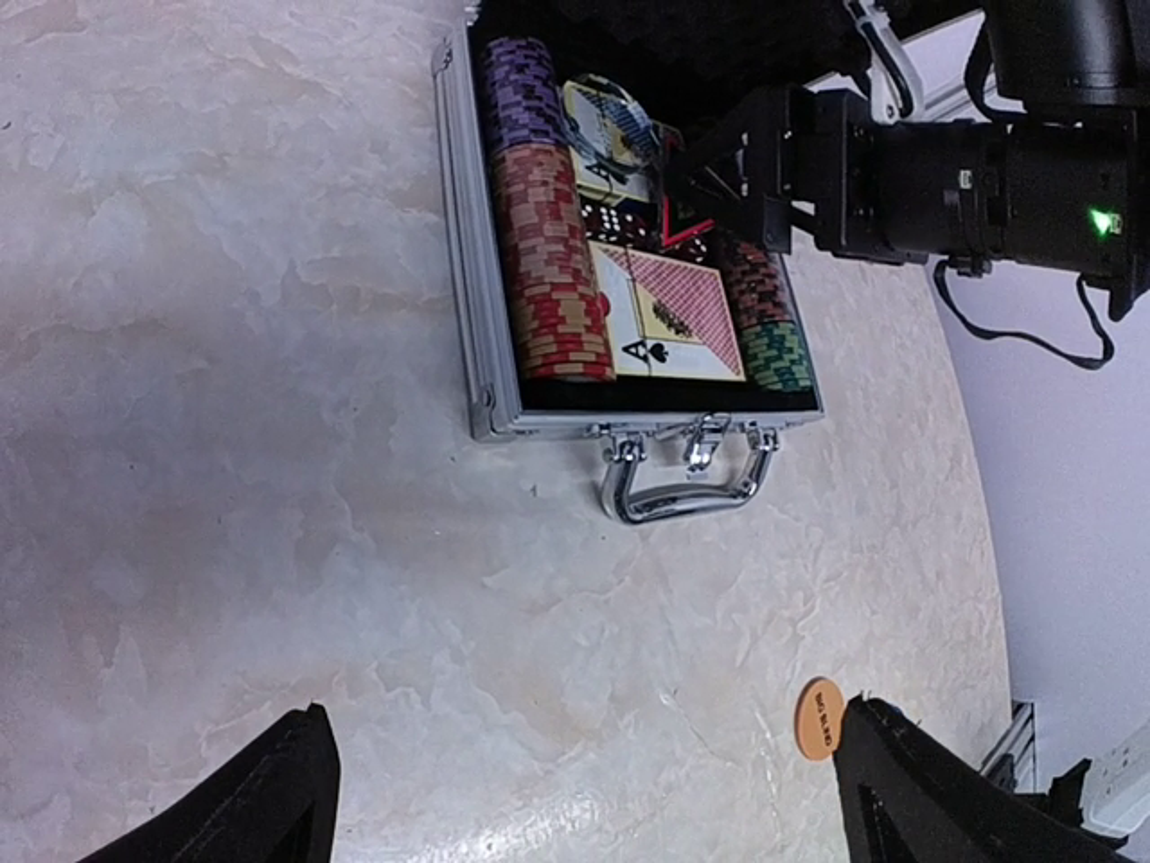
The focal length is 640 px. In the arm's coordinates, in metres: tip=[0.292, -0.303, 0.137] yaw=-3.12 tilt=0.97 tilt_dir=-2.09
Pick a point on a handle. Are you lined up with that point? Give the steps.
Handle: pixel (669, 502)
Spot straight below the gripper: (355, 690)
Offset right in the picture ~ 0.137 m
Offset up in the picture ~ 0.079 m
Picture right, in the arm's axes = (cos(yaw), sin(yaw)) = (cos(-3.12), sin(-3.12)) = (-1.000, -0.022)
Picture up, in the arm's axes = (-sin(yaw), cos(yaw)) = (0.022, -1.000)
Move = offset right * picture right + offset up * picture up = 0.137 * (-1.000, -0.022) + 0.079 * (0.022, -1.000) = (-0.135, -0.082) m
Goal = tip + move = (0.292, -0.303) + (-0.135, -0.082) = (0.157, -0.385) m
Distance to move = sqrt((-0.135)**2 + (-0.082)**2) = 0.158 m
Lined up (within 0.02 m)? 0.158 >= 0.02, so no
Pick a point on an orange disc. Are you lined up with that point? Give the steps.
Orange disc: pixel (820, 711)
Spot straight below the gripper: (355, 690)
Offset right in the picture ~ 0.259 m
Offset up in the picture ~ -0.033 m
Picture right, in the arm's axes = (cos(yaw), sin(yaw)) = (cos(-3.12), sin(-3.12)) = (-1.000, -0.022)
Picture up, in the arm's axes = (-sin(yaw), cos(yaw)) = (0.022, -1.000)
Move = offset right * picture right + offset up * picture up = 0.259 * (-1.000, -0.022) + (-0.033) * (0.022, -1.000) = (-0.260, 0.027) m
Goal = tip + move = (0.292, -0.303) + (-0.260, 0.027) = (0.032, -0.276) m
Distance to move = sqrt((-0.260)**2 + 0.027**2) = 0.261 m
Lined up (within 0.02 m)? 0.261 >= 0.02, so no
